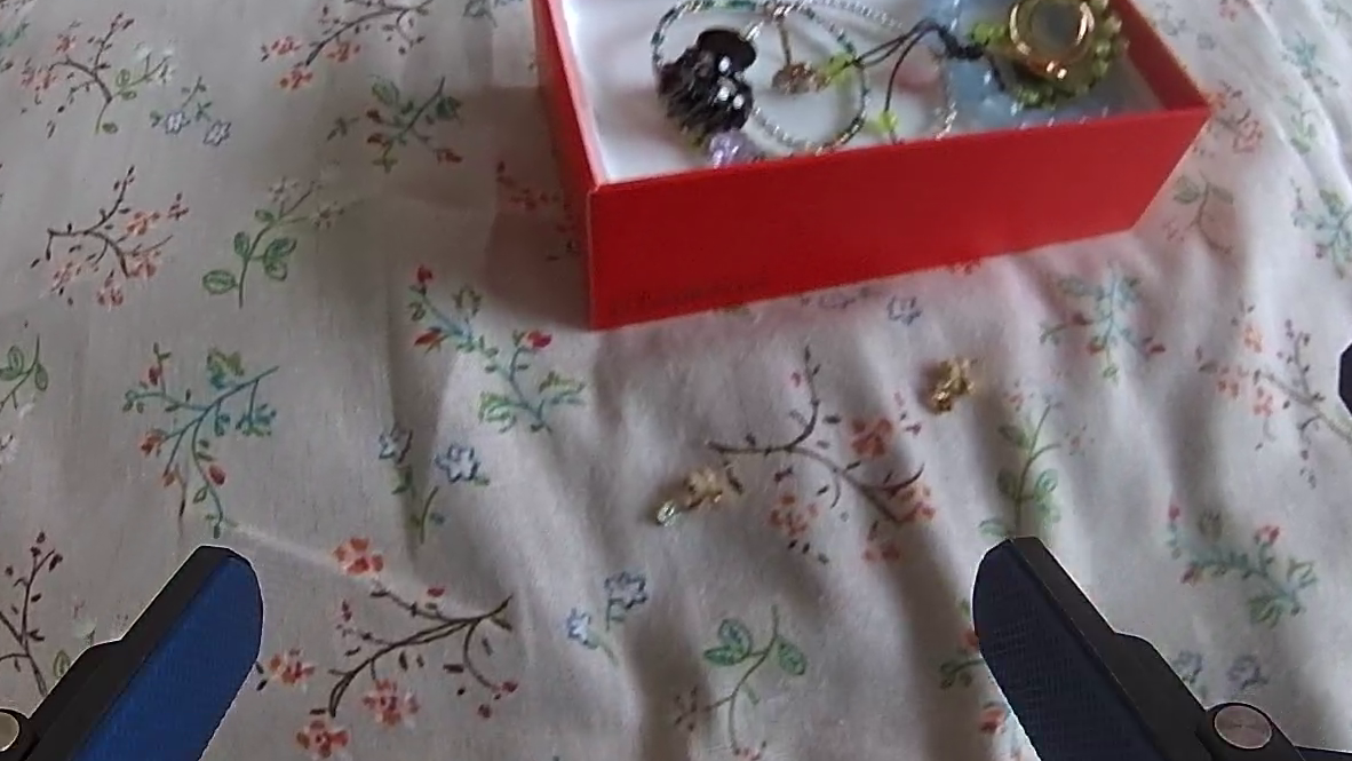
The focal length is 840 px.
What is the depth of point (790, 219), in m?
0.193
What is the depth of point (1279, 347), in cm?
20.7
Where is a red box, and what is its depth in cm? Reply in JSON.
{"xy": [852, 222], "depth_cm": 19.8}
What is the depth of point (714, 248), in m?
0.196
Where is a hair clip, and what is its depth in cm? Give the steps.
Location: (709, 79)
Edge pixels: (686, 48), (744, 123)
Size in pixels = sqrt((744 - 686)^2 + (123 - 48)^2) = 95 px
True size: about 2.3 cm
Distance from the camera = focal length * true size / size in pixels = 840 * 2.3 / 95 = 20.3 cm
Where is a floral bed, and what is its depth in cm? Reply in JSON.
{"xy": [52, 234], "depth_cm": 22.8}
